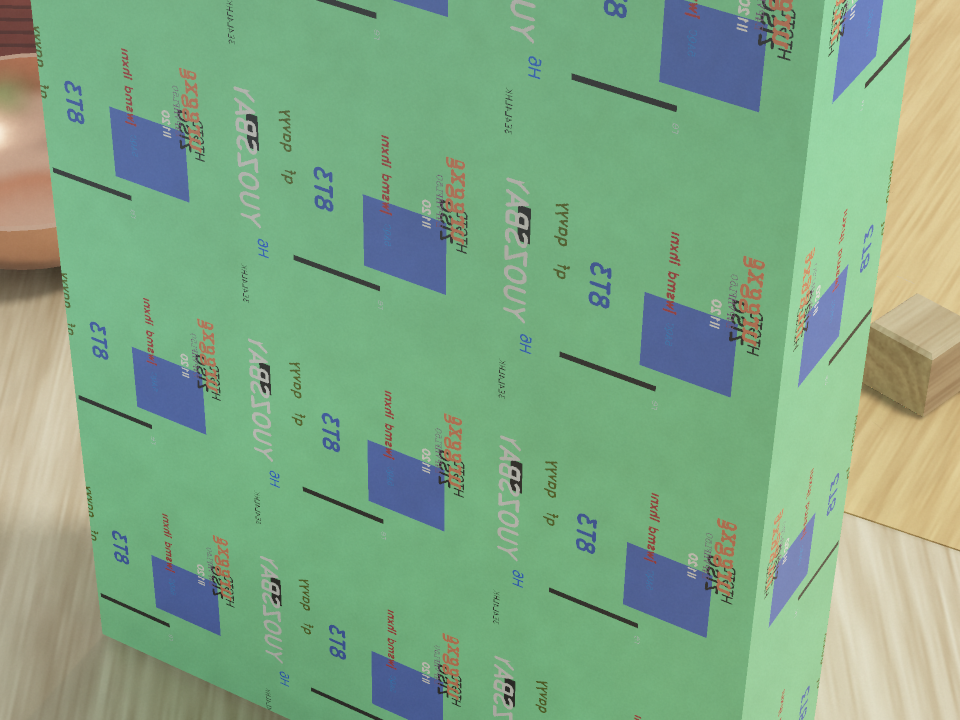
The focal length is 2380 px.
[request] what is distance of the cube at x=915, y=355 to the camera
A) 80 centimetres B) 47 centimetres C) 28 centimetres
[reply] A
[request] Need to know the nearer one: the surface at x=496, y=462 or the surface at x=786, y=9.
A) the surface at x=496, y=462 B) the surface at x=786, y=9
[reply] B
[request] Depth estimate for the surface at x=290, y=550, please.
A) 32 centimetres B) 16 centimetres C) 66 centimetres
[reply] C
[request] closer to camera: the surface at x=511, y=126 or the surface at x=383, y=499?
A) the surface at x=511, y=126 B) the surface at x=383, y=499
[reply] A
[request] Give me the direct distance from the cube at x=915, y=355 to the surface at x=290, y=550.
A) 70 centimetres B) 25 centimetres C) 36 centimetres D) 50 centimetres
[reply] B
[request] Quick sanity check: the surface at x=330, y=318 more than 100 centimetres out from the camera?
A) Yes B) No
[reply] B
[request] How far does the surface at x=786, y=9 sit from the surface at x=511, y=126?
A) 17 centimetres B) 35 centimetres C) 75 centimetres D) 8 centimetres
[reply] D
